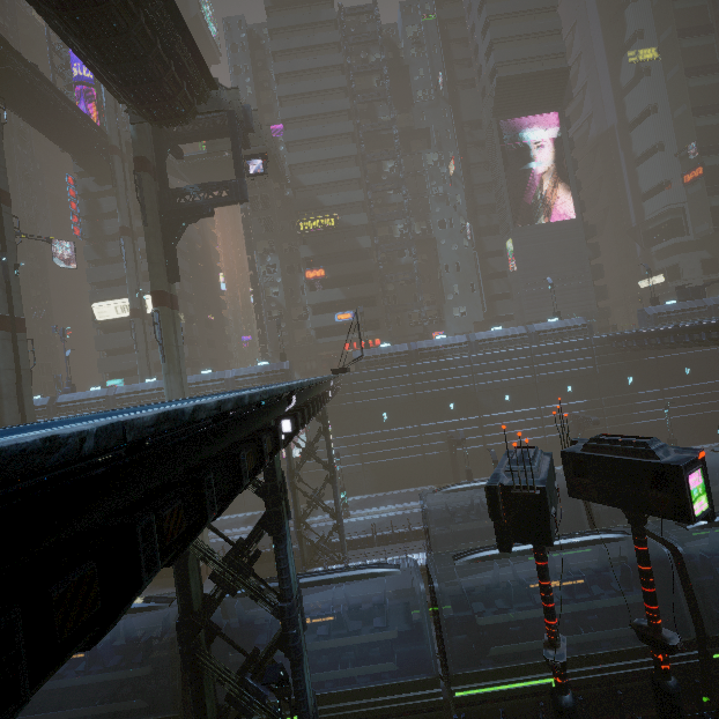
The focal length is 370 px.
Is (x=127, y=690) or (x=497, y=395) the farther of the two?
(x=497, y=395)

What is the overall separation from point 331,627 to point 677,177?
249ft

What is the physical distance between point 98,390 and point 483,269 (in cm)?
4805

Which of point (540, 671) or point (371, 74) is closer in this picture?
point (540, 671)

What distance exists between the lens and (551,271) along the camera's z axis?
1879 inches

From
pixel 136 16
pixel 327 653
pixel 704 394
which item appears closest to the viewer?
pixel 327 653

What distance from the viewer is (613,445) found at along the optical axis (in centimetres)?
887

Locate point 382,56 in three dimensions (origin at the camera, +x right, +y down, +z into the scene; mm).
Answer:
(2936, -39588, 47831)

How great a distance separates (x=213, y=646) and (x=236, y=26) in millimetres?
66091

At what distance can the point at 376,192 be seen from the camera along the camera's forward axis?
48.1 metres

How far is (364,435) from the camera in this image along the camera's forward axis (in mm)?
36234

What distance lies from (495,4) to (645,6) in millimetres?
31934

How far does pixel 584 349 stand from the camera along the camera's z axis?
119 feet

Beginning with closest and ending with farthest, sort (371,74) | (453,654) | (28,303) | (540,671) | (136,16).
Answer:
(540,671), (453,654), (136,16), (371,74), (28,303)

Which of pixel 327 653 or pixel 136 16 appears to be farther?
pixel 136 16

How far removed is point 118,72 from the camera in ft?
58.0

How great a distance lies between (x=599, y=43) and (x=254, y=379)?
83009 mm

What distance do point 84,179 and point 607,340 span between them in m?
65.9

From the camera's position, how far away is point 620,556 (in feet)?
61.4

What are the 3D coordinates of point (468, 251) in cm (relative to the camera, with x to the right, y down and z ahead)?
(1460, -1448, 4934)

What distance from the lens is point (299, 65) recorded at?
47003mm

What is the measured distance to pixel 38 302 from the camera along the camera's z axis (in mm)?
58374

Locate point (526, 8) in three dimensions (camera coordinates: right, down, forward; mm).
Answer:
(20727, -43571, 45535)
